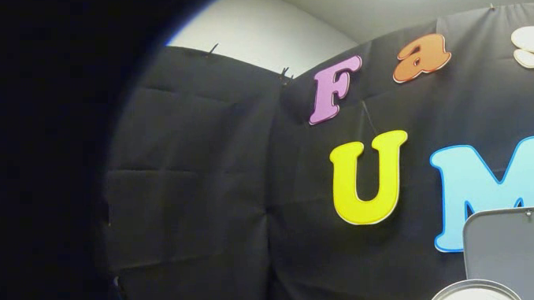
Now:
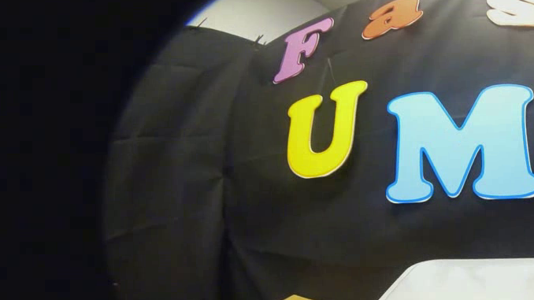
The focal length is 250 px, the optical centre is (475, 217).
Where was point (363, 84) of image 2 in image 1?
[403, 134]
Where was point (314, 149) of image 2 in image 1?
[361, 197]
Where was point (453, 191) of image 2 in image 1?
hidden
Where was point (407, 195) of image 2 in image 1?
[455, 245]
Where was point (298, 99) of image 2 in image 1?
[338, 144]
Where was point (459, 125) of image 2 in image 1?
[499, 179]
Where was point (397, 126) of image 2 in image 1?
[441, 179]
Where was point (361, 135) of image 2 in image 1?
[406, 185]
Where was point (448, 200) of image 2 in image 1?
hidden
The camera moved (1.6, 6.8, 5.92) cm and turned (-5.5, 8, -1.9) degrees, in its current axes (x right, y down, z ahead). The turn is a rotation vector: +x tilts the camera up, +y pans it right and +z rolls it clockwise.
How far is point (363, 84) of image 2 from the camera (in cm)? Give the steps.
Match in image 1: (403, 134)
Lens distortion: too large to triangulate
Depth by eye ≈ 54.6 cm
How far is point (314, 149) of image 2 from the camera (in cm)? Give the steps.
Match in image 1: (361, 197)
Lens distortion: too large to triangulate
Depth by eye ≈ 57.9 cm
